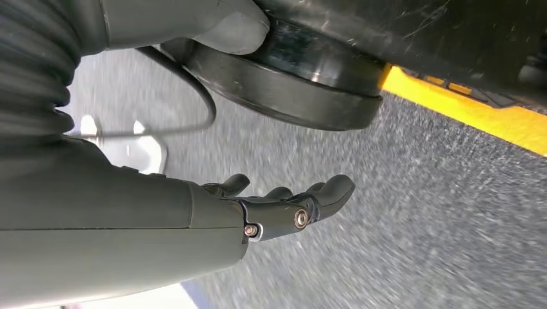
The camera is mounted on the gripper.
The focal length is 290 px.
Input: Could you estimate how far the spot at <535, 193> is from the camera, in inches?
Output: approximately 16.8 in
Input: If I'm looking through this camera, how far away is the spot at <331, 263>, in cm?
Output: approximately 61.8 cm
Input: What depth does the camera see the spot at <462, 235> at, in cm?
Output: approximately 48.3 cm
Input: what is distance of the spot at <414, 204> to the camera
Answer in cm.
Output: approximately 51.8 cm
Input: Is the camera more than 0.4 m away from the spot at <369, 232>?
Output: yep
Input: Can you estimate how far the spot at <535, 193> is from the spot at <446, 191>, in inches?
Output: approximately 4.5 in
